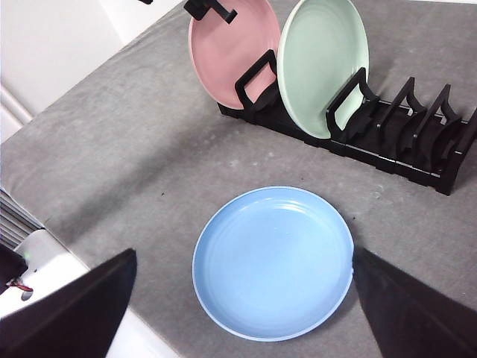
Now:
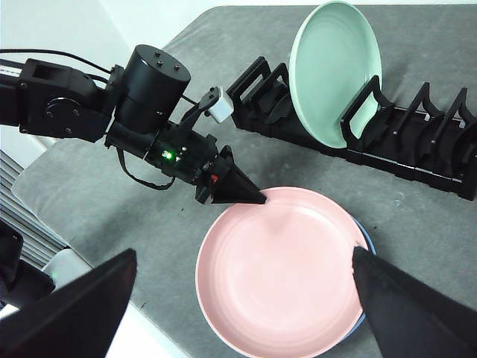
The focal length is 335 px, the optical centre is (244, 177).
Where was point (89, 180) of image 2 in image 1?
[66, 160]
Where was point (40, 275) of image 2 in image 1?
[12, 256]
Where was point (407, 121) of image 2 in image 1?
[390, 115]
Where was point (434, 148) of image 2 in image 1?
[416, 143]
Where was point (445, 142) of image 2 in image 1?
[426, 137]
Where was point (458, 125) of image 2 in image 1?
[440, 121]
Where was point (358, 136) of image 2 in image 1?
[342, 128]
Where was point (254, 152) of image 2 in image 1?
[238, 139]
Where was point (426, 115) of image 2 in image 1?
[409, 110]
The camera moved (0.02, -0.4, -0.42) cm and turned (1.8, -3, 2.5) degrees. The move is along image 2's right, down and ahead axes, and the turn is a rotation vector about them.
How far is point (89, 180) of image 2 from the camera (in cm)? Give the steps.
Same point in image 1: (66, 160)
Lens distortion: small
With the camera's turn undone = (66, 160) rotated by (-1.8, 3, -2.5) degrees = (88, 178)
Parallax in y = 178 - 180 = -2 px, too small to triangulate
Depth ~ 69.9 cm
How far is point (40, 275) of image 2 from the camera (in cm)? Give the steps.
Same point in image 1: (12, 256)
Lens distortion: small
With the camera's turn undone = (12, 256) rotated by (-1.8, 3, -2.5) degrees = (39, 274)
Parallax in x = 39 - 40 = -1 px, too small to triangulate
Depth ~ 53.4 cm
